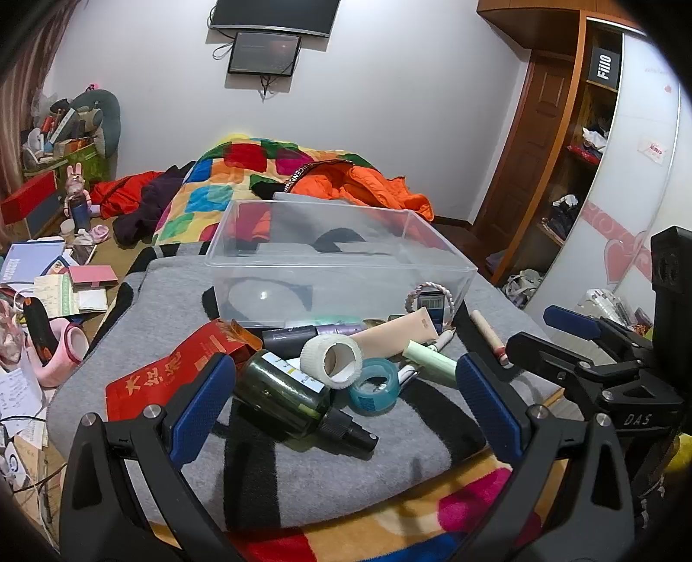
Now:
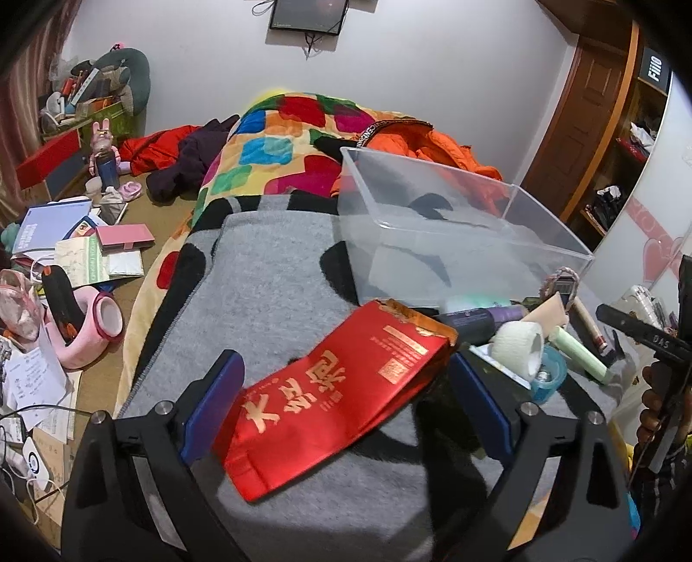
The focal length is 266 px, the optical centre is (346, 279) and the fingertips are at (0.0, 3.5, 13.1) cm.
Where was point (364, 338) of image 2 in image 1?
[197, 343]
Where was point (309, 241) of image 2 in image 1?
[203, 279]
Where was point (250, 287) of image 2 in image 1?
[152, 312]
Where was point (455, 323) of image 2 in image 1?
[274, 337]
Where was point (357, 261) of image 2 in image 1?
[217, 293]
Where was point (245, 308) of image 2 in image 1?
[145, 326]
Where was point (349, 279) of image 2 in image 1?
[216, 306]
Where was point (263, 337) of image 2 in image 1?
[152, 345]
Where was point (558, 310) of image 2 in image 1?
[419, 324]
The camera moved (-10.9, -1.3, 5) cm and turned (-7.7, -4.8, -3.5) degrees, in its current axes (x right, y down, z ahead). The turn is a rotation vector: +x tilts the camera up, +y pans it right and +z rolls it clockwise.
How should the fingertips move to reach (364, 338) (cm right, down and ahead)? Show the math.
In image 1: (197, 343)
Lens distortion: too large to triangulate
Depth by eye: about 13.7 cm
Right of the camera = (x - centre x) * depth / focal length = (364 - 346) * 13.7 / 266 = 0.9 cm
Down from the camera = (y - centre y) * depth / focal length = (338 - 279) * 13.7 / 266 = 3.0 cm
Offset = (right, down, depth) - fingertips = (0.9, 3.0, 13.7) - (0.0, 3.5, 13.1) = (0.9, -0.5, 0.6) cm
If I closed now, would that point be between the fingertips? maybe
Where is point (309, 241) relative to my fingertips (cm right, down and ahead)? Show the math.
In image 1: (203, 279)
Lens distortion: too large to triangulate
Depth by eye: about 23.7 cm
Right of the camera = (x - centre x) * depth / focal length = (309 - 346) * 23.7 / 266 = -3.3 cm
Down from the camera = (y - centre y) * depth / focal length = (241 - 279) * 23.7 / 266 = -3.4 cm
Offset = (right, down, depth) - fingertips = (-3.3, -3.4, 23.7) - (0.0, 3.5, 13.1) = (-3.3, -6.9, 10.6) cm
If I closed now, would that point be between the fingertips? no
